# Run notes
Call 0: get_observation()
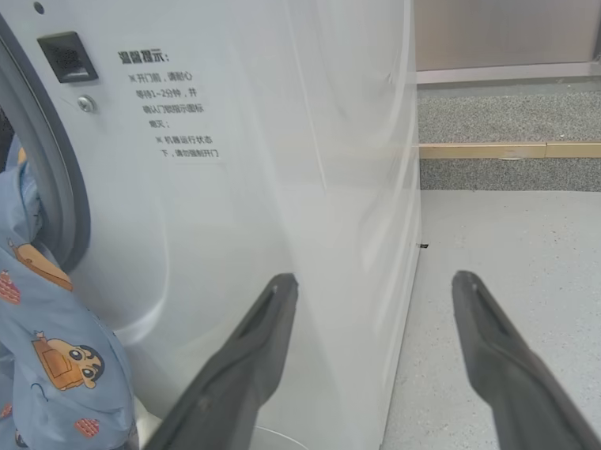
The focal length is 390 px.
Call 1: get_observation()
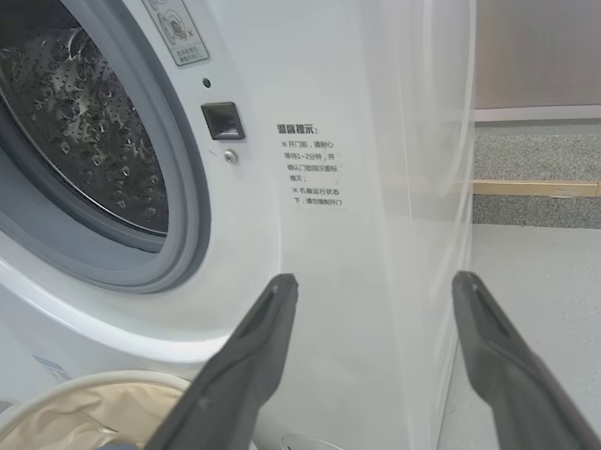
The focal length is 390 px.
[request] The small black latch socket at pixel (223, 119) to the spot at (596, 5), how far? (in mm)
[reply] 1061
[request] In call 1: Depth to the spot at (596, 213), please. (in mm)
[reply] 754
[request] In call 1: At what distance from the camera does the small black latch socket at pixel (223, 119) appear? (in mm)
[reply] 250
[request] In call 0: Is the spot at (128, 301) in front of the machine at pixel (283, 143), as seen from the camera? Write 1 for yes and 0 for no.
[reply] 0
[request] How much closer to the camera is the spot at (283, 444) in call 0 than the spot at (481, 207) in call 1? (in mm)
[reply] 461
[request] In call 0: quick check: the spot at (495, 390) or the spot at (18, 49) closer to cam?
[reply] spot at (495, 390)
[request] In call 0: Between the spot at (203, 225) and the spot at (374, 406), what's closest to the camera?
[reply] spot at (203, 225)
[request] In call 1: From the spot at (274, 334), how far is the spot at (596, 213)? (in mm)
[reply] 934
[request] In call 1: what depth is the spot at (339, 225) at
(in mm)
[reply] 232
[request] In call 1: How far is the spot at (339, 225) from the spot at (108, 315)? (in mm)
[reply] 367
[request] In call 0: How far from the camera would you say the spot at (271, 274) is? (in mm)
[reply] 232
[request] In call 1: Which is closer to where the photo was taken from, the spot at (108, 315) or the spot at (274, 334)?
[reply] spot at (274, 334)
